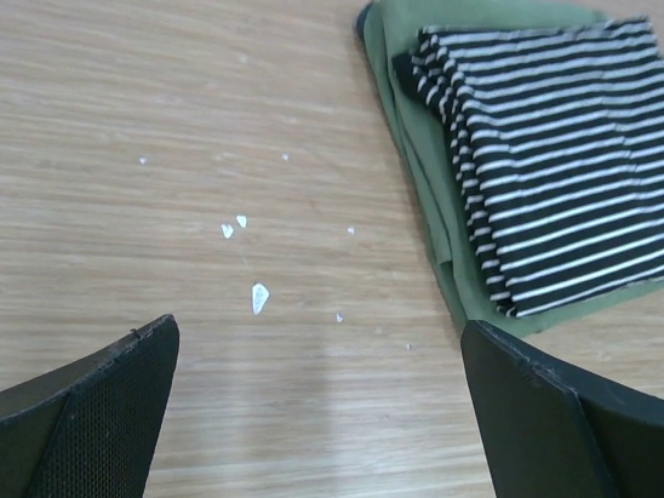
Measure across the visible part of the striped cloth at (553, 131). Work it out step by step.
Physical size ≈ 17.4 cm
Edge pixels: (527, 30), (596, 294)
Size in pixels = sqrt((596 - 527)^2 + (294 - 30)^2) = 273 px
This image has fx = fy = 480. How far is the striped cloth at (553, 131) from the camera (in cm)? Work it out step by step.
Depth = focal length * physical size / size in pixels = 480 * 17.4 / 273 = 30.6 cm
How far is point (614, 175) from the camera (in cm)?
29.5
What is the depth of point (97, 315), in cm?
22.8
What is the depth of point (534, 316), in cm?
28.3
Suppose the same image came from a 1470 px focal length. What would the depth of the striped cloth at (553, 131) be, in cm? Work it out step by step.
Depth = focal length * physical size / size in pixels = 1470 * 17.4 / 273 = 93.7 cm
